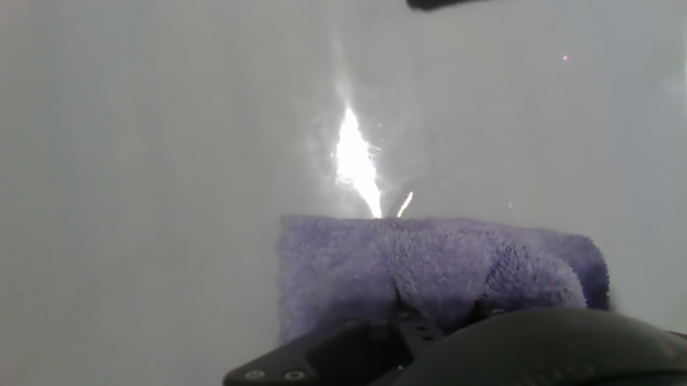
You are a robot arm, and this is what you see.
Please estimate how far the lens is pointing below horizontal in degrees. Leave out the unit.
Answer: 84
